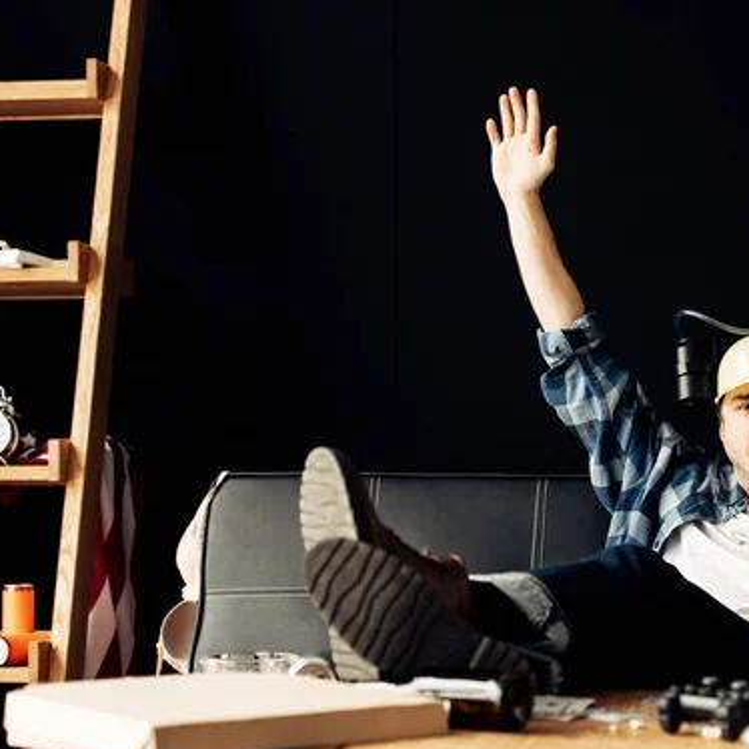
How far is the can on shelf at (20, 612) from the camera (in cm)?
307.2
